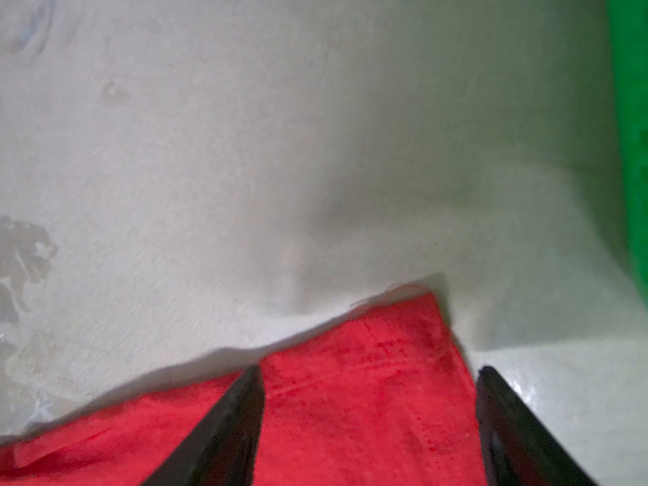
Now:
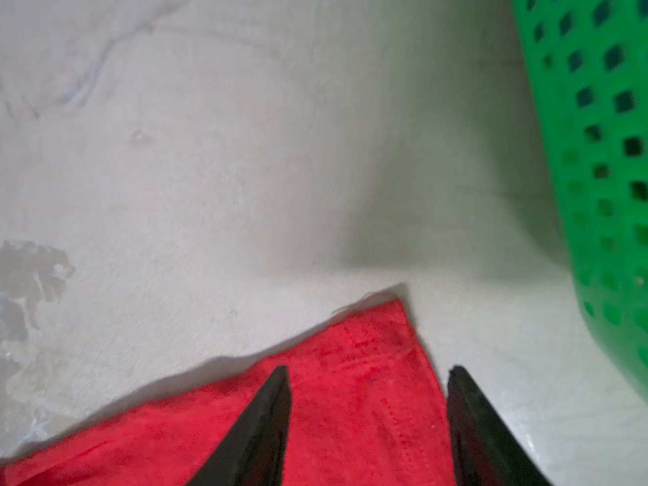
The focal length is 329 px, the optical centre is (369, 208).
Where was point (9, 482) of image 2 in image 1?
[18, 462]
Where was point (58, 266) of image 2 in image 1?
[39, 244]
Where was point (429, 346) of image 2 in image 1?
[466, 348]
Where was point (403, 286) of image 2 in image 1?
[438, 278]
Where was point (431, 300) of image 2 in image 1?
[471, 295]
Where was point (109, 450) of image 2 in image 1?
[115, 436]
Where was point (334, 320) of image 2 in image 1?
[353, 314]
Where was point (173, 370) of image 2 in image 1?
[175, 359]
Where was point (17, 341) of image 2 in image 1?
[8, 323]
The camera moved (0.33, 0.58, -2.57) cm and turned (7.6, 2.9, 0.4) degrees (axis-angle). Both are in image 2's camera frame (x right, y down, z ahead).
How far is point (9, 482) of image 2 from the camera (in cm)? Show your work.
In image 1: (18, 462)
Lens distortion: small, but non-square pixels can throw off triangulation
Depth by eye: about 13.8 cm
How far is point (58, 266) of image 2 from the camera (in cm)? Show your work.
In image 1: (39, 244)
Lens distortion: small
With the camera's turn undone = (39, 244) rotated by (-7.6, -2.9, -0.4) degrees = (-5, 295)
Parallax in x = -5 - 58 = -63 px
Pixels from centre = -5 - 369 = -374 px
Depth = (focal length * move right - pixels from centre * move ahead) / parallax = (329 * 0.33 - (-374) * (-2.57)) / (-63) = (108.57 - 961.18) / (-63) = -852.61 / (-63) = 13.5 cm
